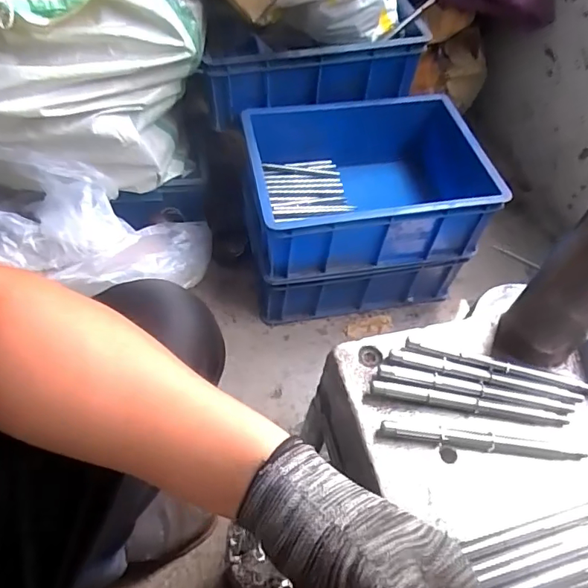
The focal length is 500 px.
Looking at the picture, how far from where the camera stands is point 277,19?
0.836 m

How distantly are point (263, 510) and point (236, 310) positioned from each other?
2.300 feet

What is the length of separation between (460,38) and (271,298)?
74.2 cm

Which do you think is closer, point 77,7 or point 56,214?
point 77,7

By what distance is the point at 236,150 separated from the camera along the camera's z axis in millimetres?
1070

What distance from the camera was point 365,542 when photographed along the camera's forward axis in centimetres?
24.4

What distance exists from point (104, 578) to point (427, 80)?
1.101 meters

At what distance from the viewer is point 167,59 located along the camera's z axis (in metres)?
0.785

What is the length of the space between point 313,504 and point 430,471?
17.2 centimetres

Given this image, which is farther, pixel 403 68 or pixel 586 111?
pixel 586 111

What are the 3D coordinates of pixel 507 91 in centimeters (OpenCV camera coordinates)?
(50.3, -47.7, 120.8)

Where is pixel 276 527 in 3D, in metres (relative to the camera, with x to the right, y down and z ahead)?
(-0.010, 0.129, 0.276)

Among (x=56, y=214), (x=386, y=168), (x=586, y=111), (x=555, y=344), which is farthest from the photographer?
(x=586, y=111)

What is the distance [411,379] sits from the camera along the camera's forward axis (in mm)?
432

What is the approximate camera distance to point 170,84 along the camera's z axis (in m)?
0.846

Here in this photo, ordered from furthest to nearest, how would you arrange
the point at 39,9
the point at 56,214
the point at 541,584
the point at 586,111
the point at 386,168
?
the point at 586,111 → the point at 386,168 → the point at 56,214 → the point at 39,9 → the point at 541,584

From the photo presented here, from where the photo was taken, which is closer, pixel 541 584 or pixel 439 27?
pixel 541 584

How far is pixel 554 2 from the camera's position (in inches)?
42.91

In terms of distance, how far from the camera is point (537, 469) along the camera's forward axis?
0.408 metres

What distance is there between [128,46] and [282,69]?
25.3cm

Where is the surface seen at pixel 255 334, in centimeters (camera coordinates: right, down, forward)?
(-7.4, 7.8, 95.5)

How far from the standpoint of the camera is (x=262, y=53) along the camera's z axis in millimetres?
829

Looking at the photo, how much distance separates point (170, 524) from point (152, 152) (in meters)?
0.624
